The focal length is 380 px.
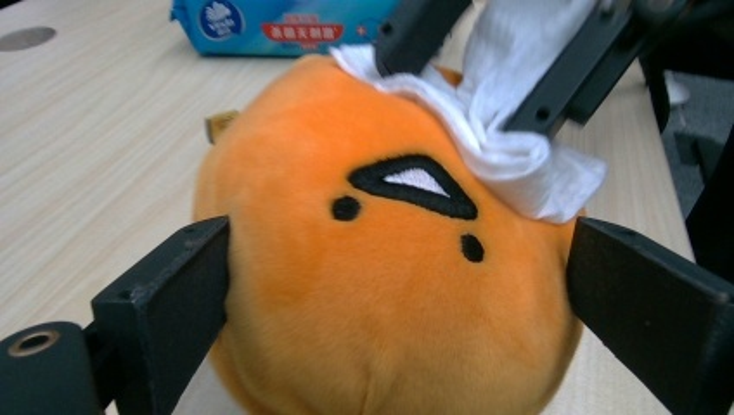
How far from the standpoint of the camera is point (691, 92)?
1398 mm

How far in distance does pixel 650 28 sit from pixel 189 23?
29.7 cm

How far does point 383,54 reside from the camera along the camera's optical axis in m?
0.109

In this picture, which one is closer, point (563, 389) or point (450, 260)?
point (450, 260)

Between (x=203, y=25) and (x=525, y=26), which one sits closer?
(x=525, y=26)

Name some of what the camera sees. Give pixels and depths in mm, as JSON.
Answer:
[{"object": "plush toy", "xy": [381, 293], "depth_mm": 84}, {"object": "wipe", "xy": [520, 156], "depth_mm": 95}]

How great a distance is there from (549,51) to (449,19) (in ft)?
0.103

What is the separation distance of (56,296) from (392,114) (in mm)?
171

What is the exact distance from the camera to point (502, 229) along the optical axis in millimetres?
97

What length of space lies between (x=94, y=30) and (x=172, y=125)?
0.195 m

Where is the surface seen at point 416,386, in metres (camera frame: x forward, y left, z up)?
(0.081, -0.011, -0.039)

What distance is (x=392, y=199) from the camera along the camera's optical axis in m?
0.094

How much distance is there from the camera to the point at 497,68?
11.2cm

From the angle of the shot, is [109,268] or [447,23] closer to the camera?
[447,23]

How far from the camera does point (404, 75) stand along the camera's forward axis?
0.366ft

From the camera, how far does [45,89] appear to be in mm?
282

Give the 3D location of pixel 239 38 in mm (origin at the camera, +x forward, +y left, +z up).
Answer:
(288, 98, 130)

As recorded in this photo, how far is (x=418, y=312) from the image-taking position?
8.4cm
